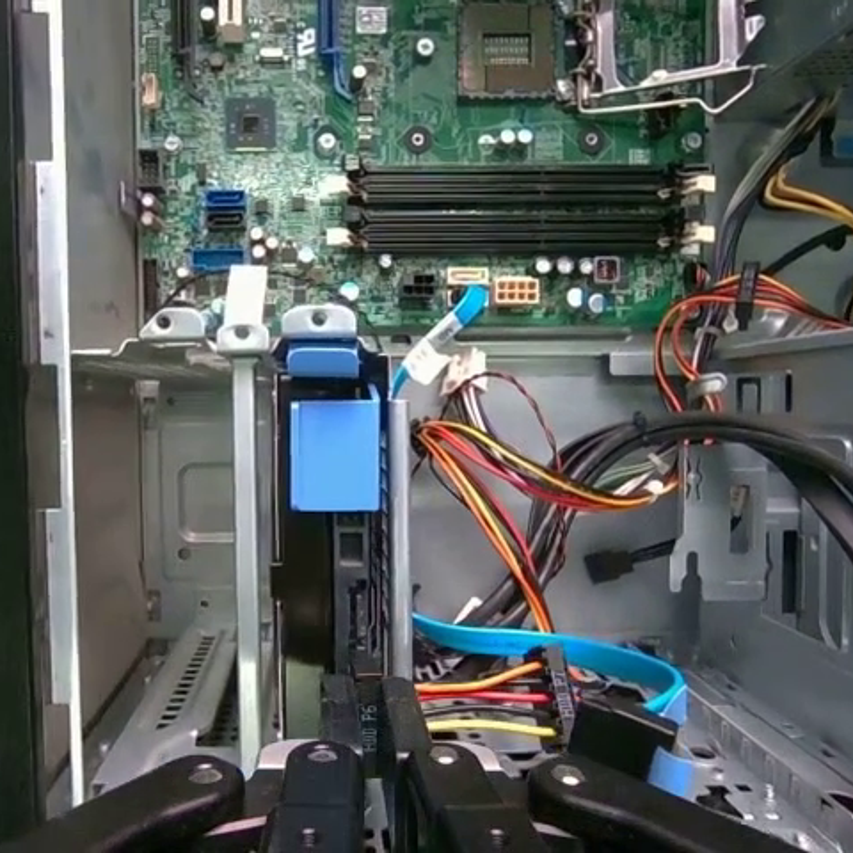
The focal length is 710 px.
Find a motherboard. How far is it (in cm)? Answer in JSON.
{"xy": [390, 151], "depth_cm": 30.5}
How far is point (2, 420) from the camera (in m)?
0.150
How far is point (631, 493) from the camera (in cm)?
26.5
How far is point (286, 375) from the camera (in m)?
0.171
